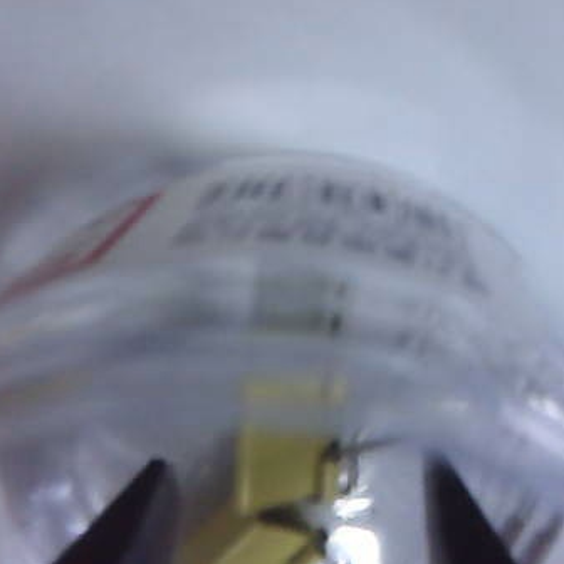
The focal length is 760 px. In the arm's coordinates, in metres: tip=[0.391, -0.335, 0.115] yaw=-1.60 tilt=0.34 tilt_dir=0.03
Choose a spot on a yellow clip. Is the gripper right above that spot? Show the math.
Yellow clip: at (287, 472)
Going straight down, the gripper lands at: (321, 380)
Offset right in the image ≈ -0.005 m
Offset up in the image ≈ -0.015 m
Image right, in the arm's axes = (cos(yaw), sin(yaw)) = (cos(-1.60), sin(-1.60)) = (-0.029, -1.000)
Image up, in the arm's axes = (-sin(yaw), cos(yaw)) = (1.000, -0.029)
Move = offset right × image right + offset up × image up = -0.005 × (-0.029, -1.000) + (-0.015) × (1.000, -0.029) = (-0.015, 0.005) m
Goal = tip + move = (0.391, -0.335) + (-0.015, 0.005) = (0.376, -0.330) m
Length of the move = √((-0.015)² + 0.005²) = 0.016 m
Lined up (within 0.02 m)? 0.016 < 0.02, so yes
